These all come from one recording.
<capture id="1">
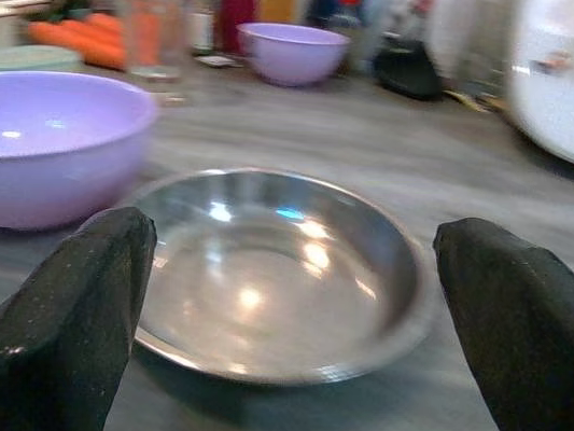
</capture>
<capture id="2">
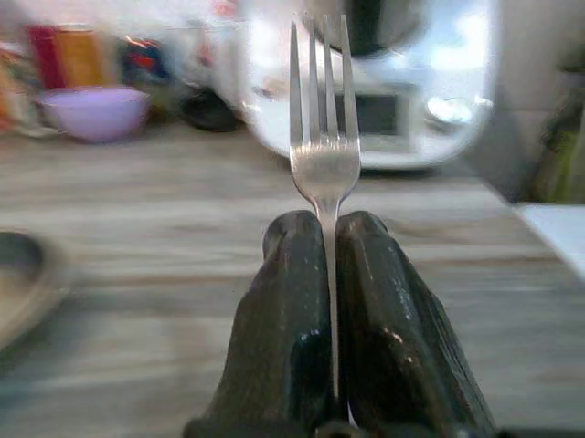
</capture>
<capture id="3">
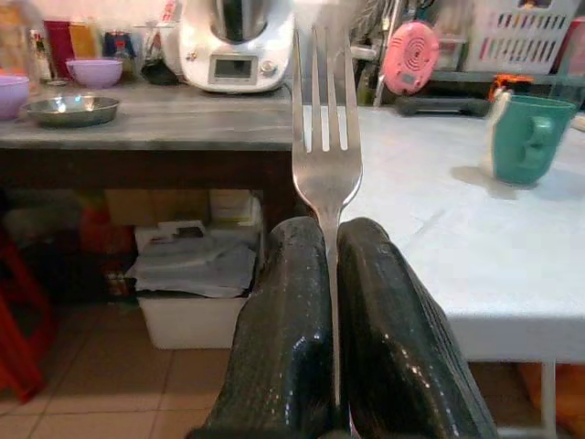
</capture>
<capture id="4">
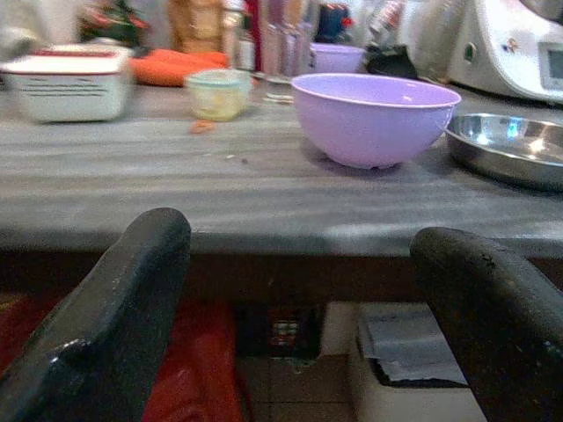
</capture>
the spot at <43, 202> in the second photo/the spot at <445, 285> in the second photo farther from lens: The spot at <43, 202> in the second photo
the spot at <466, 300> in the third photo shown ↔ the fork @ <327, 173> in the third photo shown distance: 17 cm
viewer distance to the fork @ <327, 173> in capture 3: 12 cm
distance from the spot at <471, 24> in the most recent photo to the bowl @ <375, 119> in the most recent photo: 57 cm
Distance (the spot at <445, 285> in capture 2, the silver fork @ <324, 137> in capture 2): 17 cm
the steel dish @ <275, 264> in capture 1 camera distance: 23 cm
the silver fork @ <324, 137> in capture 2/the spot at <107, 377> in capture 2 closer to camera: The silver fork @ <324, 137> in capture 2
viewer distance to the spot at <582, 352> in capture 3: 23 cm
